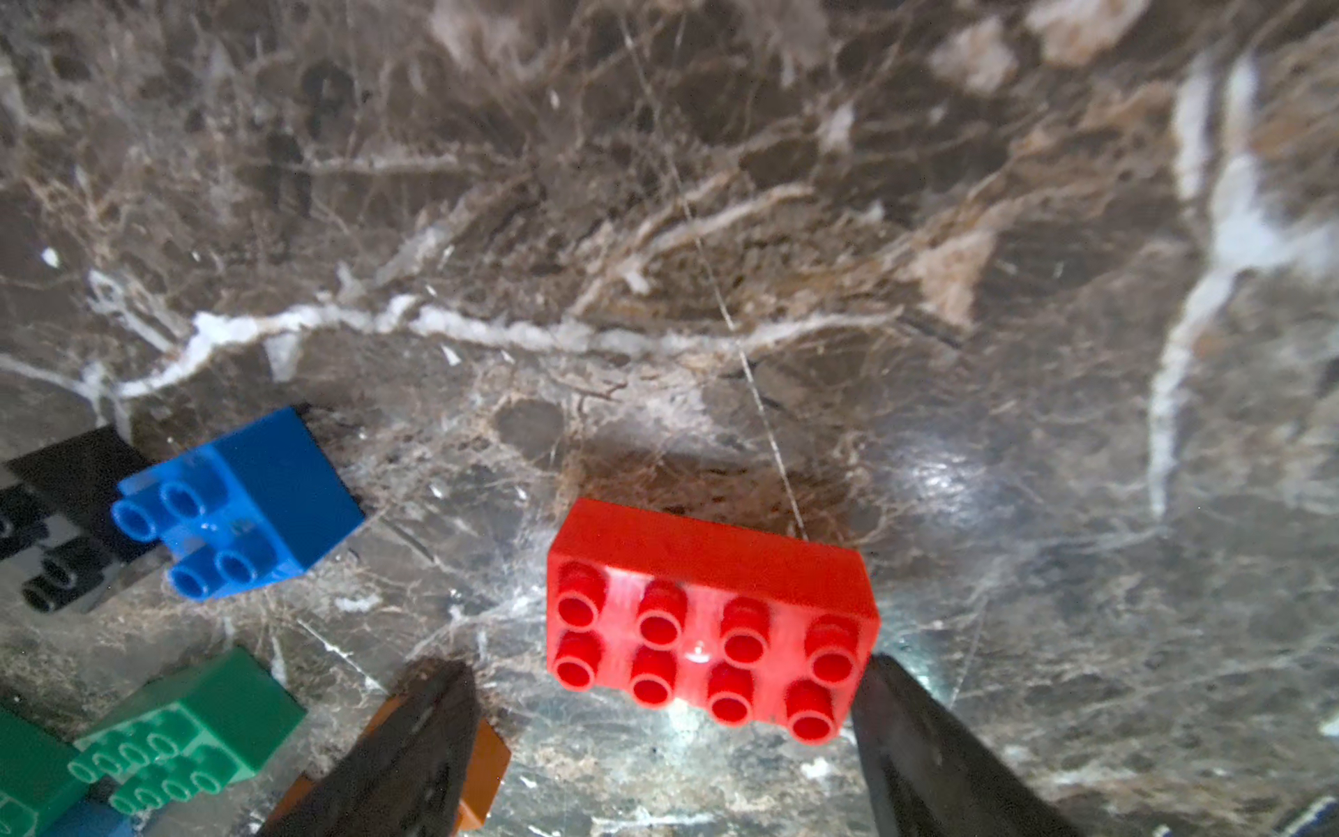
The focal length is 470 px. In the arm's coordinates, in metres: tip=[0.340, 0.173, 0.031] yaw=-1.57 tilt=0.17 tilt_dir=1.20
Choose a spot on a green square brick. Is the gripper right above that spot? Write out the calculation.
Green square brick: at (192, 734)
Going straight down, the gripper lands at: (671, 683)
Gap right in the image ≈ -0.143 m
Gap up in the image ≈ -0.052 m
Image right, in the arm's axes = (cos(yaw), sin(yaw)) = (cos(-1.57), sin(-1.57)) = (0.001, -1.000)
Image up, in the arm's axes = (-sin(yaw), cos(yaw)) = (1.000, 0.001)
Move = gap right × image right + gap up × image up = -0.143 × (0.001, -1.000) + (-0.052) × (1.000, 0.001) = (-0.052, 0.143) m
Goal = tip + move = (0.340, 0.173) + (-0.052, 0.143) = (0.288, 0.316) m
Distance to move = √((-0.052)² + 0.143²) = 0.152 m
Lined up (within 0.02 m)? 0.152 ≥ 0.02, so no
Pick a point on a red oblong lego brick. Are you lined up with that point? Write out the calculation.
Red oblong lego brick: at (774, 591)
Going straight down, the gripper lands at: (671, 683)
Gap right in the image ≈ 0.018 m
Gap up in the image ≈ 0.023 m
Image right, in the arm's axes = (cos(yaw), sin(yaw)) = (cos(-1.57), sin(-1.57)) = (0.001, -1.000)
Image up, in the arm's axes = (-sin(yaw), cos(yaw)) = (1.000, 0.001)
Move = gap right × image right + gap up × image up = 0.018 × (0.001, -1.000) + 0.023 × (1.000, 0.001) = (0.023, -0.018) m
Goal = tip + move = (0.340, 0.173) + (0.023, -0.018) = (0.363, 0.155) m
Distance to move = √(0.023² + (-0.018)²) = 0.029 m
Lined up (within 0.02 m)? 0.029 ≥ 0.02, so no
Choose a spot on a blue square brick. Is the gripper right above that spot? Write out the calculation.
Blue square brick: at (248, 507)
Going straight down, the gripper lands at: (671, 683)
Gap right in the image ≈ -0.091 m
Gap up in the image ≈ 0.028 m
Image right, in the arm's axes = (cos(yaw), sin(yaw)) = (cos(-1.57), sin(-1.57)) = (0.001, -1.000)
Image up, in the arm's axes = (-sin(yaw), cos(yaw)) = (1.000, 0.001)
Move = gap right × image right + gap up × image up = -0.091 × (0.001, -1.000) + 0.028 × (1.000, 0.001) = (0.028, 0.091) m
Goal = tip + move = (0.340, 0.173) + (0.028, 0.091) = (0.368, 0.264) m
Distance to move = √(0.028² + 0.091²) = 0.095 m
Lined up (within 0.02 m)? 0.095 ≥ 0.02, so no
